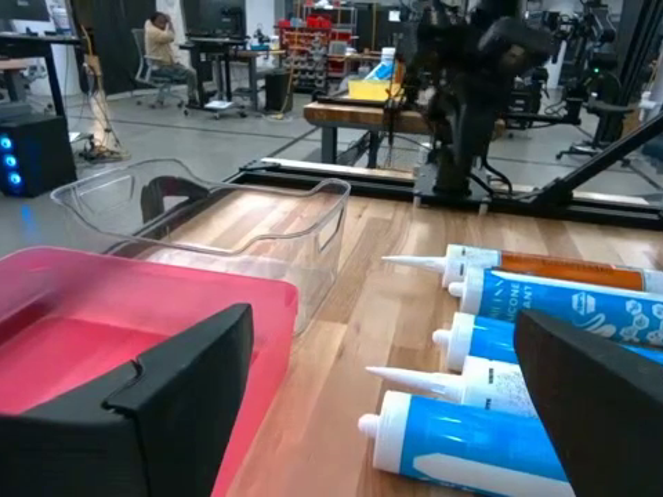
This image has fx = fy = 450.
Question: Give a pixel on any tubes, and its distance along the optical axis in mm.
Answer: (496, 340), 344 mm

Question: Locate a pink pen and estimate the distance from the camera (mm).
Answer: Not in frame

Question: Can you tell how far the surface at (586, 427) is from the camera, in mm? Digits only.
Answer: 79

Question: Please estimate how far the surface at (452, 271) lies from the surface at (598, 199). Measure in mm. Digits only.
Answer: 462

